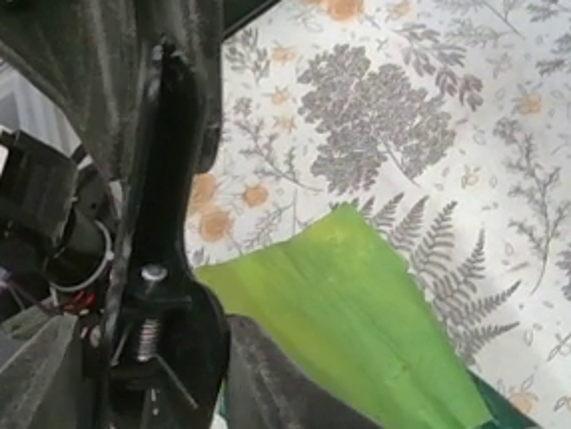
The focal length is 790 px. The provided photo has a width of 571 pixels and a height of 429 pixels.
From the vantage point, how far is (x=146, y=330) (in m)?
0.141

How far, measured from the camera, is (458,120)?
0.584 metres

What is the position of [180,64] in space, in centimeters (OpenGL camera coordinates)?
(-1.8, 2.5, -13.1)

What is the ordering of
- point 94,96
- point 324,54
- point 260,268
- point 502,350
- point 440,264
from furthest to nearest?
point 324,54 → point 440,264 → point 502,350 → point 260,268 → point 94,96

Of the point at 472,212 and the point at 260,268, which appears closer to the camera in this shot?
the point at 260,268

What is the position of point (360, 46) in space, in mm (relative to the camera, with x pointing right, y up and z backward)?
(58, 135, -654)

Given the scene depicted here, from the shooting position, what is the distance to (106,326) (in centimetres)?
14.2

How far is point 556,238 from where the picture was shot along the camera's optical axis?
51.6 cm

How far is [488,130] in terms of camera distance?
1.875 ft

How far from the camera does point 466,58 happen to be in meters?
0.609

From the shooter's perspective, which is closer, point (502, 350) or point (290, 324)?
point (290, 324)

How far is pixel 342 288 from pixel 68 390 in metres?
0.283

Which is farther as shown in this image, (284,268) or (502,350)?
(502,350)

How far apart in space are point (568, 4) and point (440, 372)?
0.351 m

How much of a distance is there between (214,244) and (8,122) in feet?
1.047

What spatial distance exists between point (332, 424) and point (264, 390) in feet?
0.044

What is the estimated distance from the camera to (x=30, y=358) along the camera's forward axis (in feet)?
0.363

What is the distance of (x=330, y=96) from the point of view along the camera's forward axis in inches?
25.18

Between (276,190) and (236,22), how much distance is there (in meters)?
0.188

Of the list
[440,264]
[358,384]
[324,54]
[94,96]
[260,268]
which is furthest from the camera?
[324,54]

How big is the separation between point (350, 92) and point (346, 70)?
0.024m

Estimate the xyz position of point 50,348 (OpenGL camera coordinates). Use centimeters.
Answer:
(-3.6, -2.1, -11.7)

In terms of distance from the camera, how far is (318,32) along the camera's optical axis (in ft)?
2.227
